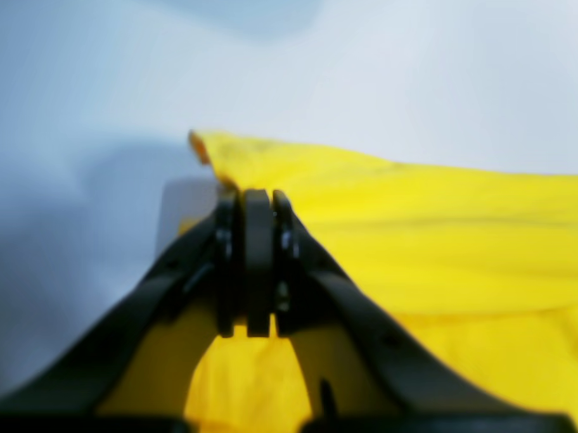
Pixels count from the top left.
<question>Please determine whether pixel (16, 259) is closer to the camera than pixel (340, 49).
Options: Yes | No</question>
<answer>Yes</answer>
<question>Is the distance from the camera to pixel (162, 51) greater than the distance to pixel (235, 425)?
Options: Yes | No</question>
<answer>Yes</answer>
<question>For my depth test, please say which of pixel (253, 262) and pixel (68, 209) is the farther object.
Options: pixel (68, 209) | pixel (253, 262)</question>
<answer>pixel (68, 209)</answer>
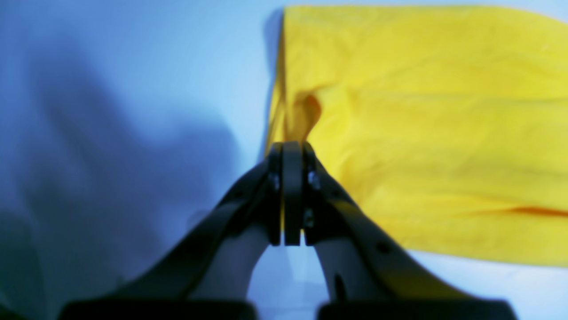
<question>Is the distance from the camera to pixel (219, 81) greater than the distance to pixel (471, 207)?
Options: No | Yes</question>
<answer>Yes</answer>
